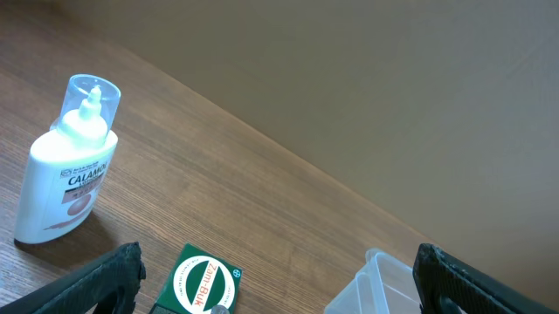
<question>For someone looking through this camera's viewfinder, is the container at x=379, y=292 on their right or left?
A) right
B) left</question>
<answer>A</answer>
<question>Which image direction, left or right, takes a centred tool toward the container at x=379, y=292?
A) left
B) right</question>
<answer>B</answer>
